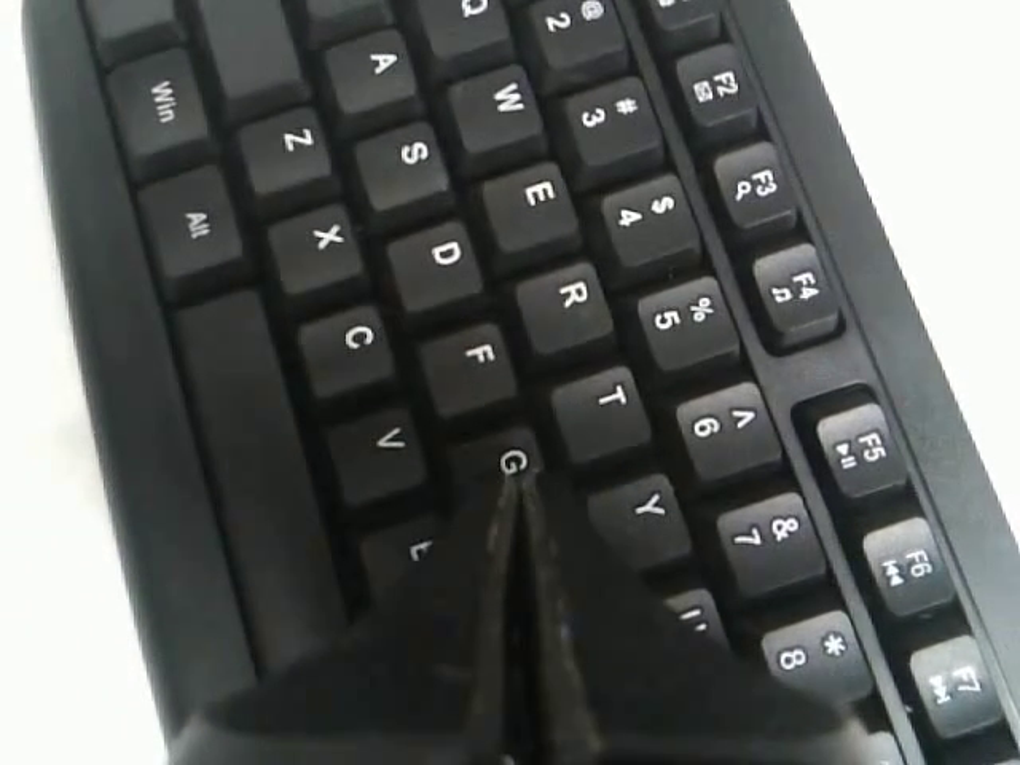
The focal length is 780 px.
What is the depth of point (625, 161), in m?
0.136
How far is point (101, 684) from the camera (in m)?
0.143
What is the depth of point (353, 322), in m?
0.134
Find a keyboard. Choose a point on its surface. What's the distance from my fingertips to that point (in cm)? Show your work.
Where the fingertips would meet: pixel (519, 572), depth ≈ 12.0 cm
Keyboard: pixel (394, 251), depth ≈ 13.5 cm
Forward = object depth - fingertip depth = 13.5 - 12.0 = 1.5 cm
Right of the fingertips ≈ -2.1 cm
Down from the fingertips ≈ -5.1 cm
Total distance = √(forward² + right² + down²) = √(1.5² + (-2.1)² + (-5.1)²) = 5.7 cm
